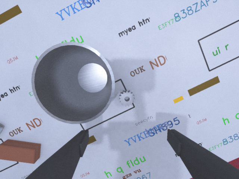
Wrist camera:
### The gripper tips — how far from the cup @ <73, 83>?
around 12.7 centimetres

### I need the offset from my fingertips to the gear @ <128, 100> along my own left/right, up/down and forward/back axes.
0.6 centimetres to the right, 1.9 centimetres up and 8.6 centimetres forward

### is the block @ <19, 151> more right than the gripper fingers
no

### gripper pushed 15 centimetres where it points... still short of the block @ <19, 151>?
no

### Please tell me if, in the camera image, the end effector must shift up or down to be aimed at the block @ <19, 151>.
down

